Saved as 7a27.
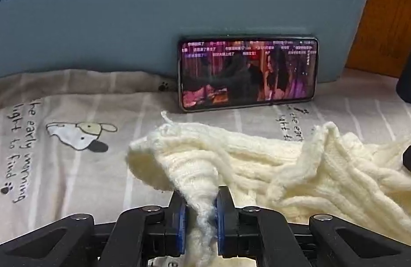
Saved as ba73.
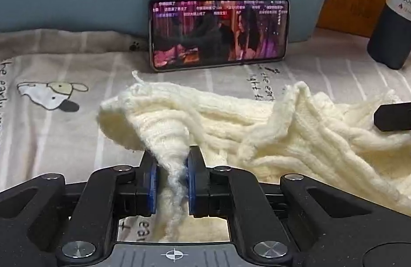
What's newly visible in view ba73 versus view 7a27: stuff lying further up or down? Down.
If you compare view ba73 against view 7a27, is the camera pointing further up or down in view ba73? Down.
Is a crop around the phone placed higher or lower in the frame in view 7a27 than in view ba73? Lower.
